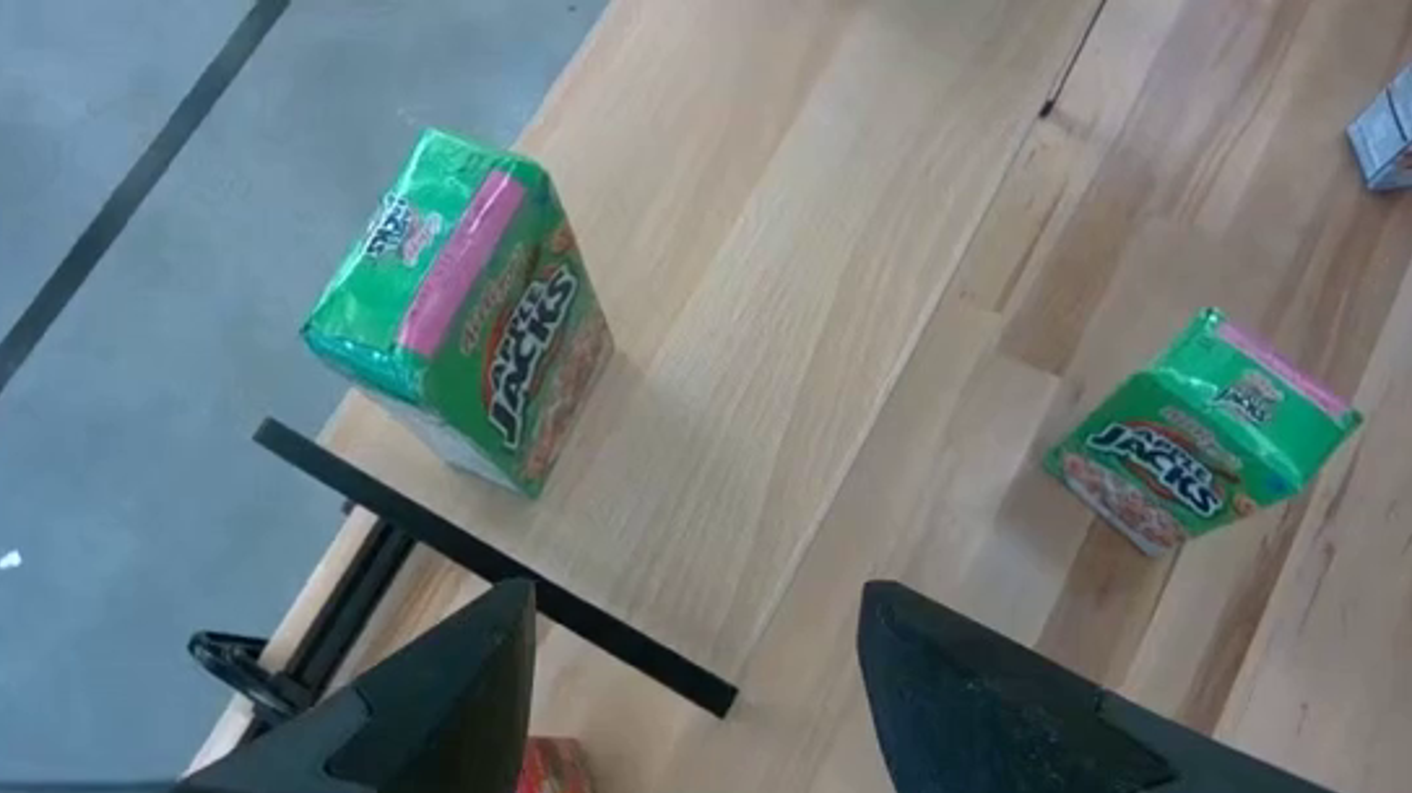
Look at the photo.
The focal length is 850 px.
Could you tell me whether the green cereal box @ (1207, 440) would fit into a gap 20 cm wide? yes
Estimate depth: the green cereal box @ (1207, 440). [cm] 33.7 cm
